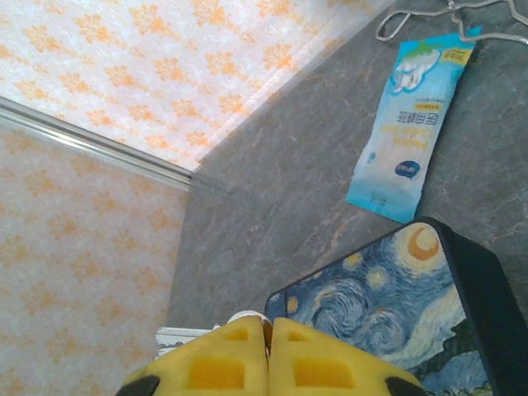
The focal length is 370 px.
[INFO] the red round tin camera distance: Can't see any red round tin.
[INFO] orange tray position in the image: Can't see any orange tray.
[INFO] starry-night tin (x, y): 389,305
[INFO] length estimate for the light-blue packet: 174 mm.
